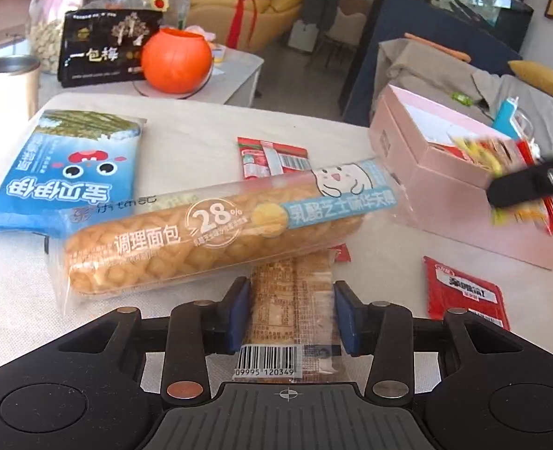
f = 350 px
How far away does the spot at pixel [343, 17] sit from the point where this was shot? (Unit: mm) 2690 mm
How far does the spot at pixel [370, 101] sit from the spot at pixel [33, 40]? (Unit: mm) 1862 mm
Find the distance between the spot at pixel [370, 101] and the camera. (Unit: mm) 2000 mm
At what distance from the camera does the spot at pixel [361, 102] appear? (Unit: mm) 2025 mm
What's the camera depth reading for the spot at pixel [137, 53]? (Unit: mm) 667 mm
